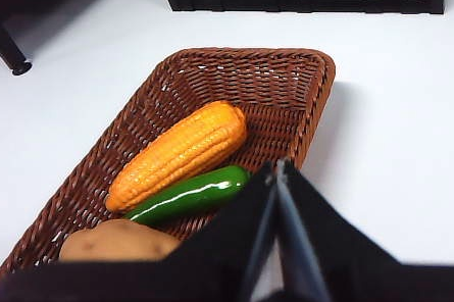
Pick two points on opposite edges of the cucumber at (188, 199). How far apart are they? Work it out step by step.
True size ≈ 2.7 cm
Edge pixels: (182, 180), (193, 212)
Size in pixels = √((193 - 182)² + (212 - 180)²) = 34 px
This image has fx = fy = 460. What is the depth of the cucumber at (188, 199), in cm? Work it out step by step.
Distance from the camera = focal length × true size / size in pixels = 460 × 2.7 / 34 = 36.5 cm
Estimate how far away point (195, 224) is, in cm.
38.5
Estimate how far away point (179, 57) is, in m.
0.497
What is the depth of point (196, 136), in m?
0.400
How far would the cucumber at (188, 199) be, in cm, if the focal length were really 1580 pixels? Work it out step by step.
Distance from the camera = focal length × true size / size in pixels = 1580 × 2.7 / 34 = 125.5 cm
